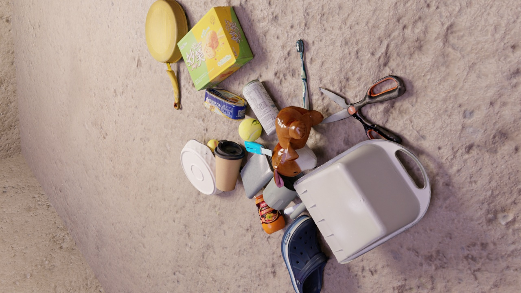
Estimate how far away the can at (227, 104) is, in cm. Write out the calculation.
Edge pixels: (205, 94), (245, 112)
Real span ≈ 12.9 cm
Span in the image = √((245 - 205)² + (112 - 94)²) = 44 px
Focal length ≈ 370 px
Depth = focal length · real span / span in the image = 370 · 12.9 / 44 = 108.5 cm
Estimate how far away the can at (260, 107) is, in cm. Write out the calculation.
Edge pixels: (246, 84), (275, 131)
Real span ≈ 14.7 cm
Span in the image = √((275 - 246)² + (131 - 84)²) = 55 px
Depth = focal length · real span / span in the image = 370 · 14.7 / 55 = 98.9 cm
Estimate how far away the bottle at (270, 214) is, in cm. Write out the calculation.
Edge pixels: (260, 194), (276, 231)
Real span ≈ 11.9 cm
Span in the image = √((276 - 260)² + (231 - 194)²) = 40 px
Depth = focal length · real span / span in the image = 370 · 11.9 / 40 = 110.1 cm
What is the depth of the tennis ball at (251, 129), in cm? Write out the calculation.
Edge pixels: (238, 129), (262, 129)
Real span ≈ 6.7 cm
Span in the image = 262 - 238 = 24 px
Depth = focal length · real span / span in the image = 370 · 6.7 / 24 = 103.3 cm
